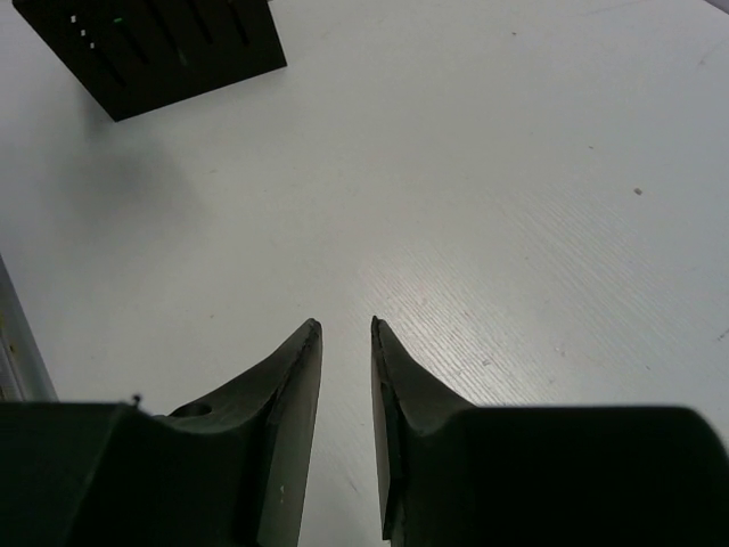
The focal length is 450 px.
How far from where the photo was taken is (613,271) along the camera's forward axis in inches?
13.60

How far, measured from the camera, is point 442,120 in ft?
1.366

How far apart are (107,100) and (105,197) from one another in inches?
3.84

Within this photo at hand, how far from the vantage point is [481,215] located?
37.5 centimetres

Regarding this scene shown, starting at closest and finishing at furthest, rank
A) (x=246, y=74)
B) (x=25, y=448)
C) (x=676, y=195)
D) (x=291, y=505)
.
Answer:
(x=25, y=448)
(x=291, y=505)
(x=676, y=195)
(x=246, y=74)

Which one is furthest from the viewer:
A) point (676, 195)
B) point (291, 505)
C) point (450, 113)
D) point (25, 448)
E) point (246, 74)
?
point (246, 74)

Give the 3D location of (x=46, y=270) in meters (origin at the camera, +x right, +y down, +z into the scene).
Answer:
(-0.288, -0.009, 0.398)

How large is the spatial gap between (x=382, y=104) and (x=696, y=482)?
44.1cm

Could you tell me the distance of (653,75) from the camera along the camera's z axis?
411mm

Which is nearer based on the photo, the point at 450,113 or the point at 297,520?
the point at 297,520

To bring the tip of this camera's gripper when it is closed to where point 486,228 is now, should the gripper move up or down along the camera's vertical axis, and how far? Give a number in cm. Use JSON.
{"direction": "up", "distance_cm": 5.9}

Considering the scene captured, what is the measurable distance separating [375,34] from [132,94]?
0.253m

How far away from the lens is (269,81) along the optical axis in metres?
0.457

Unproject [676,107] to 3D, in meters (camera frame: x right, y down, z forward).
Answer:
(0.280, -0.155, 0.396)

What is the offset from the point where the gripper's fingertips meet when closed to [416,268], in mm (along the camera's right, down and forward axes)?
(48, -26, 213)

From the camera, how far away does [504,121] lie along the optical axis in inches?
16.12

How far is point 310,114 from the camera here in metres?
0.436

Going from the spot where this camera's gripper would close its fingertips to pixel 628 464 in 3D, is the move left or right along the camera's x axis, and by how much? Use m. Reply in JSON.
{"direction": "right", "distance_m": 0.025}

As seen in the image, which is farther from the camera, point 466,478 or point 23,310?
point 23,310

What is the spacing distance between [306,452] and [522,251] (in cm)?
28.3

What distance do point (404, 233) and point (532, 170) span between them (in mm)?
126

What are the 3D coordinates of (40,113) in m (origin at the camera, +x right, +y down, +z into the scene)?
(-0.350, -0.180, 0.475)

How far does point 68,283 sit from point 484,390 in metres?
0.363

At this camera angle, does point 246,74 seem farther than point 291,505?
Yes

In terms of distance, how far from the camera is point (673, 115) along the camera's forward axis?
0.393 metres

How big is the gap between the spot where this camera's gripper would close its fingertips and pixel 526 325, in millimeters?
228

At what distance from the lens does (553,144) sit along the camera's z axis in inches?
15.54
